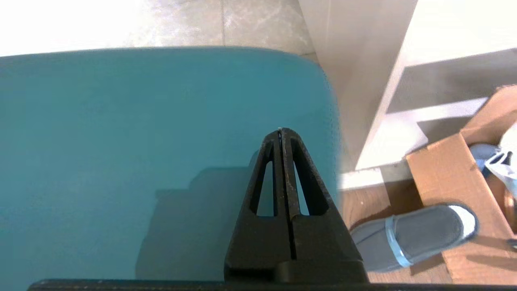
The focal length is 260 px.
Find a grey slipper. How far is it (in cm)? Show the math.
Position in the image: (412, 238)
Edge pixels: (410, 212), (422, 260)
Size in pixels = √((422 - 410)² + (260 - 212)²) = 49 px
Real size ≈ 9.9 cm
Distance from the camera = focal length × real size / size in pixels = 260 × 9.9 / 49 = 52.5 cm
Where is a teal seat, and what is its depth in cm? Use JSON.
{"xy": [141, 142], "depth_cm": 19.1}
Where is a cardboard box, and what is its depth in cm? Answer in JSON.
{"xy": [444, 174], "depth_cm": 56.6}
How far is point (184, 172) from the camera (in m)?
0.18
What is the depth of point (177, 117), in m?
0.20
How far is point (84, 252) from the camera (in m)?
0.16
